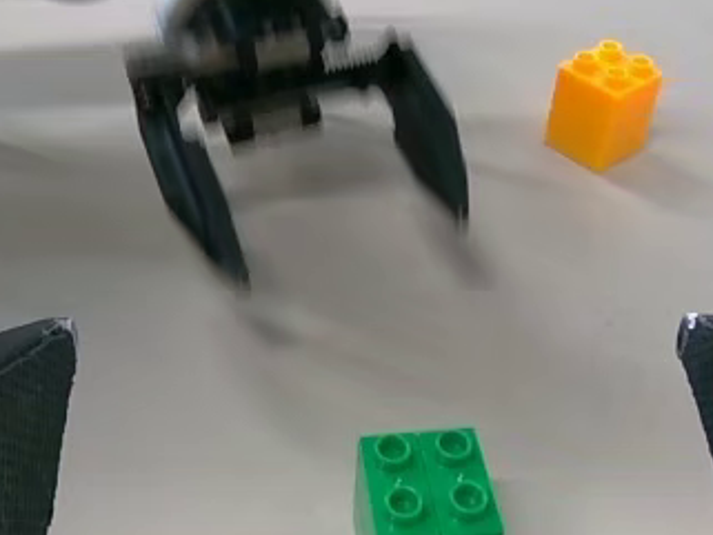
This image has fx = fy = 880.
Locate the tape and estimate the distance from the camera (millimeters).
I can't spot any tape.

